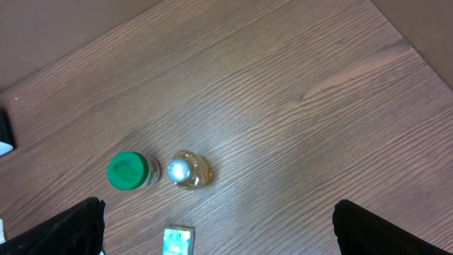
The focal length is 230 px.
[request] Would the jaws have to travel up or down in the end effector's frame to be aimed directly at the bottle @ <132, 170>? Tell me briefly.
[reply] It's down in the gripper's frame.
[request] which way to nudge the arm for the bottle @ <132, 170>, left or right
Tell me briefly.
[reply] I'd say left.
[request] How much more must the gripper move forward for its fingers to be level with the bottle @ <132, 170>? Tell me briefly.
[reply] About 24.8 cm, forward only.
